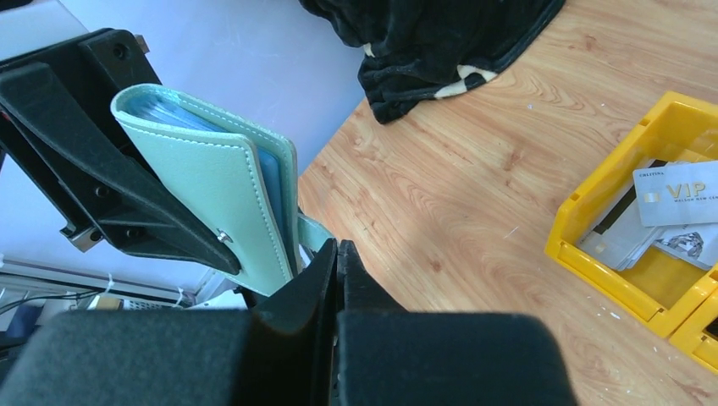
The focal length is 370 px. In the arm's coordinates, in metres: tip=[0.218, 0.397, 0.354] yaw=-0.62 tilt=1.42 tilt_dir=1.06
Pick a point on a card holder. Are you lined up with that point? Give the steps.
Card holder: pixel (223, 162)
Spot straight below the gripper: (530, 345)
Gap right in the picture ≈ -0.011 m
Gap up in the picture ≈ 0.015 m
Picture right, in the arm's axes = (cos(yaw), sin(yaw)) = (cos(-0.62), sin(-0.62)) = (0.814, -0.581)
Picture up, in the arm's axes = (-sin(yaw), cos(yaw)) = (0.581, 0.814)
Move = gap right × picture right + gap up × picture up = -0.011 × (0.814, -0.581) + 0.015 × (0.581, 0.814) = (0.000, 0.019) m
Target = tip + move = (0.218, 0.397) + (0.000, 0.019) = (0.218, 0.416) m
Length of the move = √(0.000² + 0.019²) = 0.019 m
Lined up (within 0.02 m)? 0.019 < 0.02, so yes
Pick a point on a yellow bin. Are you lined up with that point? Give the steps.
Yellow bin: pixel (659, 289)
Spot straight below the gripper: (530, 345)
Gap right in the picture ≈ 0.123 m
Gap up in the picture ≈ 0.038 m
Picture right, in the arm's axes = (cos(yaw), sin(yaw)) = (cos(-0.62), sin(-0.62)) = (0.814, -0.581)
Picture up, in the arm's axes = (-sin(yaw), cos(yaw)) = (0.581, 0.814)
Move = gap right × picture right + gap up × picture up = 0.123 × (0.814, -0.581) + 0.038 × (0.581, 0.814) = (0.122, -0.041) m
Target = tip + move = (0.218, 0.397) + (0.122, -0.041) = (0.340, 0.356) m
Length of the move = √(0.122² + (-0.041)²) = 0.129 m
Lined up (within 0.02 m)? 0.129 ≥ 0.02, so no
